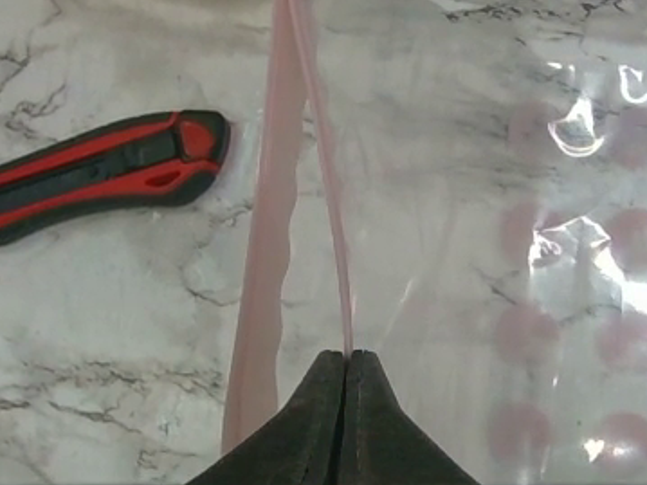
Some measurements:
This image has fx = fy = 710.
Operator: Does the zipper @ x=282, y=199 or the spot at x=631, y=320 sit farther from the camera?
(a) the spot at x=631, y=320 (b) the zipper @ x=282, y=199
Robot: (b)
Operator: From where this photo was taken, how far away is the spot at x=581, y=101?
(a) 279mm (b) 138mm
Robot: (a)
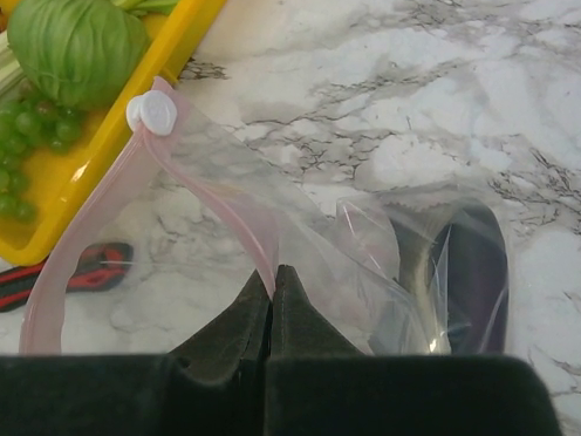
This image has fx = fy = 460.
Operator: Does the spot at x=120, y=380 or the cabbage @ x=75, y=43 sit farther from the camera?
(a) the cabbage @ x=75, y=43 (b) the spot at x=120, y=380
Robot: (a)
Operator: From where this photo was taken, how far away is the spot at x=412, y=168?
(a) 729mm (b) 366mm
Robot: (b)
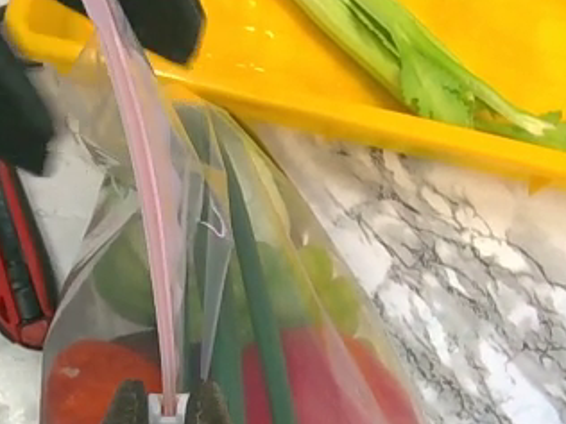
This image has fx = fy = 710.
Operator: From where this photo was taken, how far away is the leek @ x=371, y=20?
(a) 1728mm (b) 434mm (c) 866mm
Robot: (b)
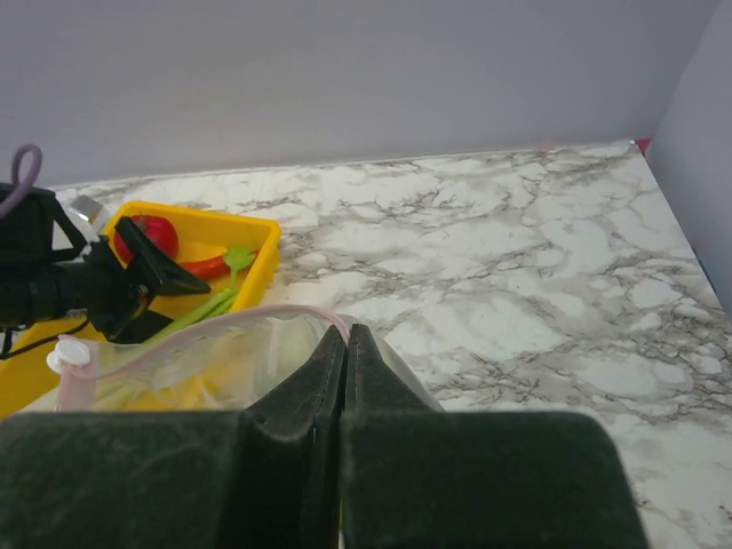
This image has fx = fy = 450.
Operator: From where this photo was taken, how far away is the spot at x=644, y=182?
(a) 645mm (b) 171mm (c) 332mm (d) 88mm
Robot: (a)
